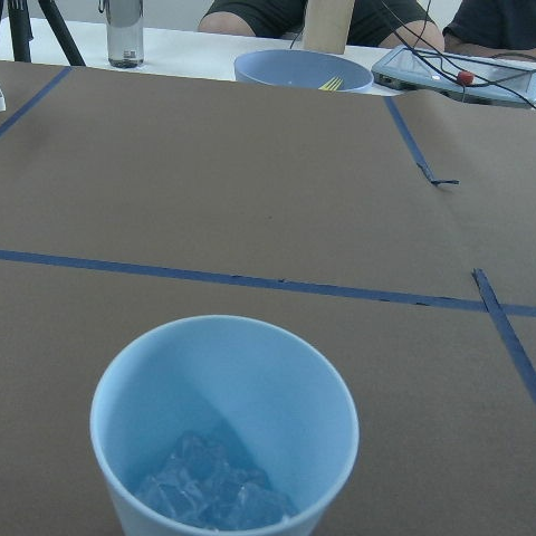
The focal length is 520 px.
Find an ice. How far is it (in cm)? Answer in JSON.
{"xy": [197, 490], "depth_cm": 18.5}
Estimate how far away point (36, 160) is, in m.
0.455
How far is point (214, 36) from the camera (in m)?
1.212
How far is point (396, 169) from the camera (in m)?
0.485
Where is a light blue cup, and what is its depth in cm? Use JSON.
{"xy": [235, 379], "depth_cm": 19.1}
